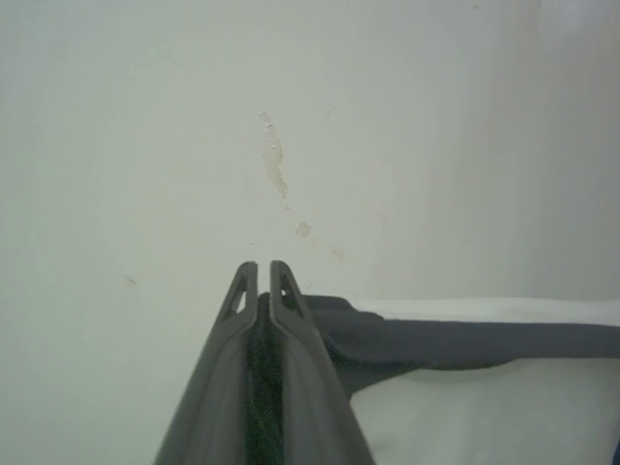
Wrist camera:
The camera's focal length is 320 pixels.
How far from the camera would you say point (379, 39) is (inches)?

16 in

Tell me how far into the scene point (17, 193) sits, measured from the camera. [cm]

27 cm

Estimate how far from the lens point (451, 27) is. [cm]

42 cm

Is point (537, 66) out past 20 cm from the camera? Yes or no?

yes

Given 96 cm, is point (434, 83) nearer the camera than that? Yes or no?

yes

